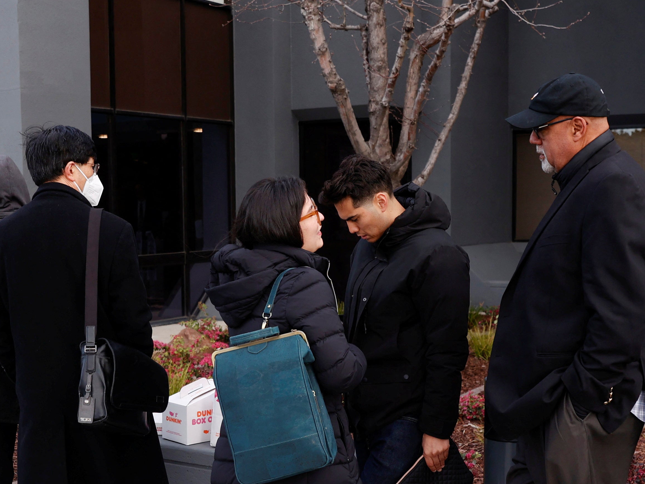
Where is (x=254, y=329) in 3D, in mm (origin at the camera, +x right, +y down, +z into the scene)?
(-233, 297, 3345)

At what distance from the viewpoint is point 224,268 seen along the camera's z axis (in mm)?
3458

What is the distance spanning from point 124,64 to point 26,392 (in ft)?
35.2

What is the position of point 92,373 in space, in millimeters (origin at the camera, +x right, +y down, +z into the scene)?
(-917, 524, 3878)

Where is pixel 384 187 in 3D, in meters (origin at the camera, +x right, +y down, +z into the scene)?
(0.24, -0.21, 3.98)

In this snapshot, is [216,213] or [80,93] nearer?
[80,93]

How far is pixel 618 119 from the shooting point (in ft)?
49.1

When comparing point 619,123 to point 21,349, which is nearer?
point 21,349

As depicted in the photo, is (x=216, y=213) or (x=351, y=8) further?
(x=216, y=213)

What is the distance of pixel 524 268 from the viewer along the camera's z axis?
347cm

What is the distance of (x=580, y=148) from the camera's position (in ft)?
11.5

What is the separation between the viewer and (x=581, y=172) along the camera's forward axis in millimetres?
3421

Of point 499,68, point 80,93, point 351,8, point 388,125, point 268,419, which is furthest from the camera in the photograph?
point 499,68

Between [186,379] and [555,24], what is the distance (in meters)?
10.4

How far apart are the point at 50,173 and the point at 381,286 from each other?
149 centimetres

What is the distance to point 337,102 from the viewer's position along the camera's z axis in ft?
30.5

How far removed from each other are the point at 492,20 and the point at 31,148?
38.0 feet

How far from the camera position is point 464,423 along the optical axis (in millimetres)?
7812

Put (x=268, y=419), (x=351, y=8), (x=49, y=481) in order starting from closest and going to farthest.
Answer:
1. (x=268, y=419)
2. (x=49, y=481)
3. (x=351, y=8)

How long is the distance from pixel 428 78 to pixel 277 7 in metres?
5.32

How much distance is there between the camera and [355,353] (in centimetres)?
336

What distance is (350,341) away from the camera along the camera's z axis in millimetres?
4078

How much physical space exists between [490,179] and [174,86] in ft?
16.4
